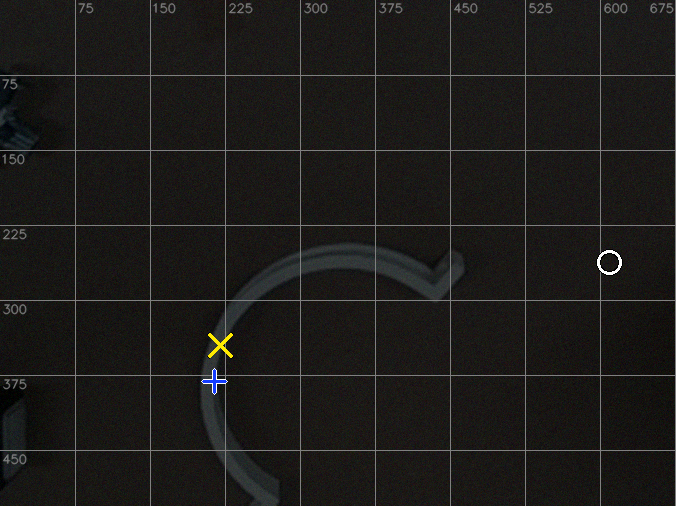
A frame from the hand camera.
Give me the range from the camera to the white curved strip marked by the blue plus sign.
58.8 centimetres.
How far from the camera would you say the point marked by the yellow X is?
57.5 centimetres.
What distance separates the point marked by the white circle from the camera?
58.3 centimetres.
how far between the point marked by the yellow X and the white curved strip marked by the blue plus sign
2.5 centimetres.
